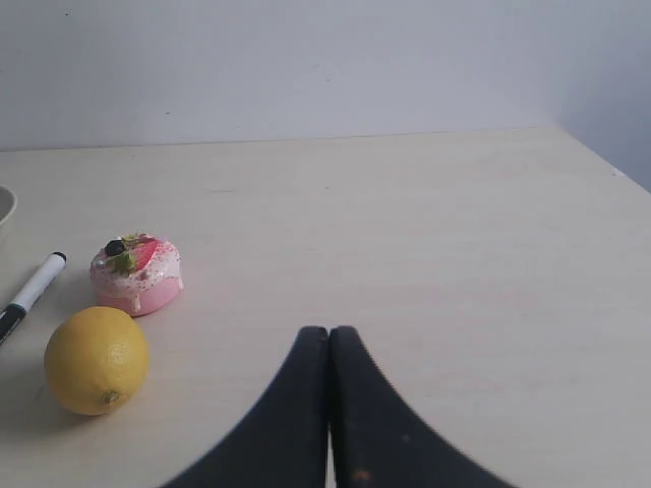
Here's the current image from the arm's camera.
Prompt: I need to know: is the lemon at (96, 360) nearer the camera than the point at (608, 256) is? (Y/N)
Response: Y.

Prompt: Calculate the distance from the point at (232, 131) to the lemon at (96, 360).
Response: Approximately 0.437 m.

Prompt: Estimate the distance from the camera to the point at (155, 104).
Response: Approximately 0.644 m.

Prompt: From where the camera stands, is the point at (232, 131) or the point at (24, 310) closer?
Response: The point at (24, 310).

